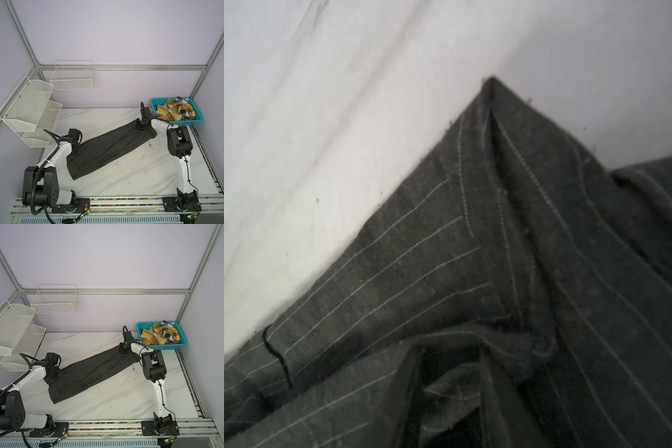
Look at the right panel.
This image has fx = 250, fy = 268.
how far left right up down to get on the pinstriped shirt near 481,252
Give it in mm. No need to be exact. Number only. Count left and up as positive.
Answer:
[-14, 33]
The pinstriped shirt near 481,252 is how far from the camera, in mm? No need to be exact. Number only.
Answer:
96
